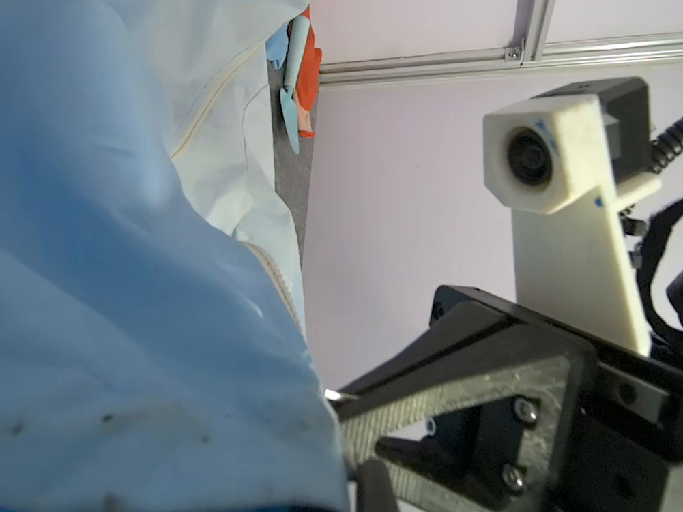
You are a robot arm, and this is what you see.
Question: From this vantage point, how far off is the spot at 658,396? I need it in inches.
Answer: Relative to the camera, the spot at 658,396 sits at a depth of 5.0 inches.

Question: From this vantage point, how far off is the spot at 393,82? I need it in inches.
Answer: Relative to the camera, the spot at 393,82 sits at a depth of 34.4 inches.

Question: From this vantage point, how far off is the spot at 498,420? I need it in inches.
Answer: Relative to the camera, the spot at 498,420 sits at a depth of 5.5 inches.

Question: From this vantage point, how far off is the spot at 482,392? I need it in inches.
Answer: Relative to the camera, the spot at 482,392 sits at a depth of 5.1 inches.

